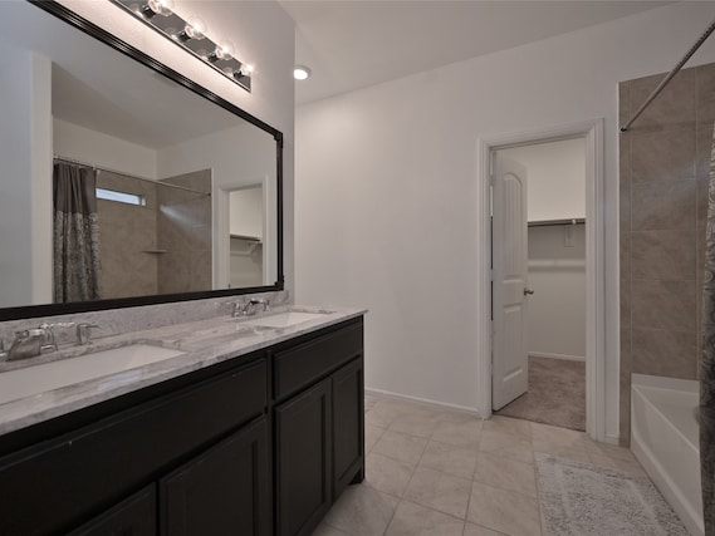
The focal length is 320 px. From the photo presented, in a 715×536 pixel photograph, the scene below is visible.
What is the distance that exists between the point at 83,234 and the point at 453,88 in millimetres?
2561

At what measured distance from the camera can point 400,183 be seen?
271 cm

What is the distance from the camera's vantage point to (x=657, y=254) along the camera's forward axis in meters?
1.99

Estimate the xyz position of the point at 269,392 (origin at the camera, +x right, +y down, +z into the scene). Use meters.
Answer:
(-0.30, 0.42, 1.10)

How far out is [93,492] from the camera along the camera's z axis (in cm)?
64

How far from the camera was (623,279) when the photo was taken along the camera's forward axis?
2.07 meters

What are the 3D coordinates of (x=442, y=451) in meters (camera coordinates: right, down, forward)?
(0.53, 1.15, 2.04)

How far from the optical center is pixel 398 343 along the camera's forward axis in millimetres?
2754

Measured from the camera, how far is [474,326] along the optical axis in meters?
2.47

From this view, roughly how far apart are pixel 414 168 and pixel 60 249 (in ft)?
7.51

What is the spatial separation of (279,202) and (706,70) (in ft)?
8.49

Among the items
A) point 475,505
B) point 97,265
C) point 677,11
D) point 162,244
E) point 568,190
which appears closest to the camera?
point 97,265

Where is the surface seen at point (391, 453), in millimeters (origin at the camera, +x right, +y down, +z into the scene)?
(209, 1155, 2017)

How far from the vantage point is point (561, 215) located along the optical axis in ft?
12.8

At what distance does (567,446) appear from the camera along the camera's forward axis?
208 centimetres

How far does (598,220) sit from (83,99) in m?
2.71

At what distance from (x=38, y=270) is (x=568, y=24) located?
3.07 meters

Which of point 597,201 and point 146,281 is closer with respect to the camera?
point 146,281

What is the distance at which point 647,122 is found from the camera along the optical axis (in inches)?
78.8

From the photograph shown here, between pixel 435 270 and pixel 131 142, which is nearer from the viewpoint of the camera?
pixel 131 142

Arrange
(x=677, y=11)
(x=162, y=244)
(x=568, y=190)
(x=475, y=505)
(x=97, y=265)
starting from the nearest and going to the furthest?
(x=97, y=265), (x=162, y=244), (x=475, y=505), (x=677, y=11), (x=568, y=190)

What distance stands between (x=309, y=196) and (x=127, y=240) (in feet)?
6.50
